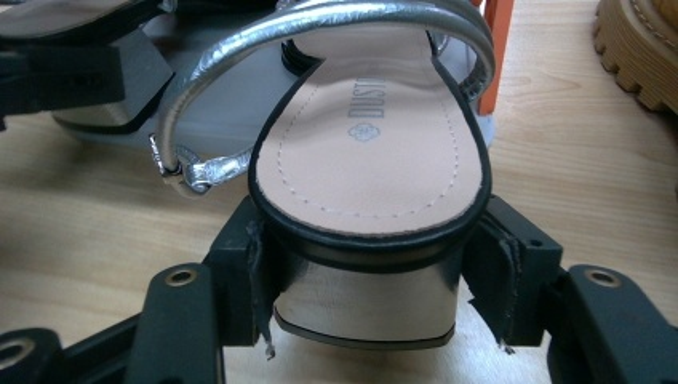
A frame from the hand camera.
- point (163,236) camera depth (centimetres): 15.2
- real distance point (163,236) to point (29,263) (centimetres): 5.7
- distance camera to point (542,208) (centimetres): 14.7
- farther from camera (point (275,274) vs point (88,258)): point (88,258)
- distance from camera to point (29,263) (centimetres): 14.8
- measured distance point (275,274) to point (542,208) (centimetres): 12.2
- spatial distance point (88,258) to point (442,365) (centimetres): 14.8
